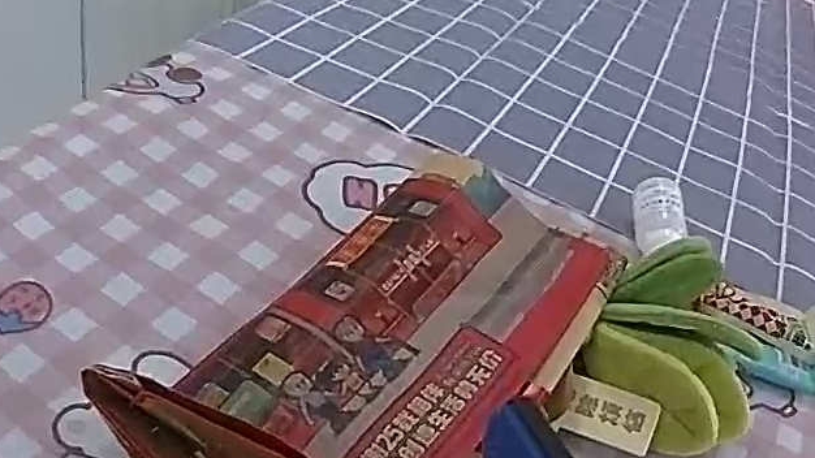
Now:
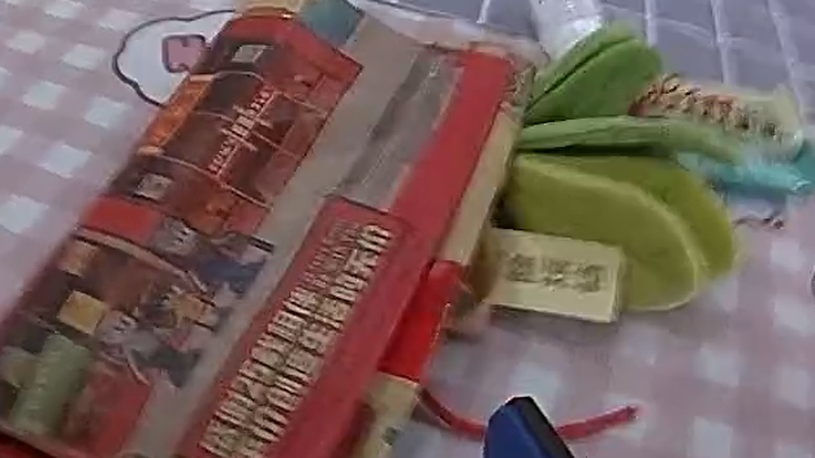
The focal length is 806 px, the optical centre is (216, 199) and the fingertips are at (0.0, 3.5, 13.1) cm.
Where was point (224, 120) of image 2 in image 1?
[398, 254]
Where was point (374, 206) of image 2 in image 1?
[493, 337]
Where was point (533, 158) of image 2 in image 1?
[610, 326]
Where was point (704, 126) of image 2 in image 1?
[746, 328]
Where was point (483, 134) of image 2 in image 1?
[579, 303]
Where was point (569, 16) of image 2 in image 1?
[661, 224]
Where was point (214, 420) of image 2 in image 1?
out of view
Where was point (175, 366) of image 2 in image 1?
[335, 418]
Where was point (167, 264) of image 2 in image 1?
[341, 348]
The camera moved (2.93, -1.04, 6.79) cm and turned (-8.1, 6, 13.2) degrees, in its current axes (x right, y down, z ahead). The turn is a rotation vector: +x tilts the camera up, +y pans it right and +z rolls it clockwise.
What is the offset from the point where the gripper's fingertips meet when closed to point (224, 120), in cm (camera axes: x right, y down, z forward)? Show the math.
Match in image 1: (398, 254)
Lens distortion: small
Corrected for the turn = (398, 254) rotated by (8.1, -6, -13.2) degrees = (307, 108)
Disparity in x = 307 − 224 = 83 px
Pixels from centre = 307 − 216 = 91 px
Depth = (focal length × move right − pixels from centre × move ahead) ÷ disparity = (806 × 2.93 − 91 × 6.79) ÷ 83 = (2361.58 − 617.89) ÷ 83 = 1743.69 ÷ 83 = 21.0 cm
Right of the camera = (x − centre x) × depth ÷ focal length = (224 − 216) × 21.0 ÷ 806 = 0.2 cm
Down from the camera = (y − centre y) × depth ÷ focal length = (120 − 199) × 21.0 ÷ 806 = -2.1 cm
From the fingertips = (right, down, depth) − fingertips = (0.2, -2.1, 21.0) − (0.0, 3.5, 13.1) = (0.2, -5.6, 7.9) cm
Would the fingertips close on that exact spot? no
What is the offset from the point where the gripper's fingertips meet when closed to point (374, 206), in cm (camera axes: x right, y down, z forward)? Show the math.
Match in image 1: (493, 337)
Lens distortion: too large to triangulate
Depth by eye ≈ 18.2 cm
Right of the camera = (x − centre x) × depth ÷ focal length = (374 − 216) × 18.2 ÷ 806 = 3.6 cm
Down from the camera = (y − centre y) × depth ÷ focal length = (206 − 199) × 18.2 ÷ 806 = 0.2 cm
From the fingertips = (right, down, depth) − fingertips = (3.6, 0.2, 18.2) − (0.0, 3.5, 13.1) = (3.6, -3.3, 5.1) cm
Would the fingertips close on that exact spot? no
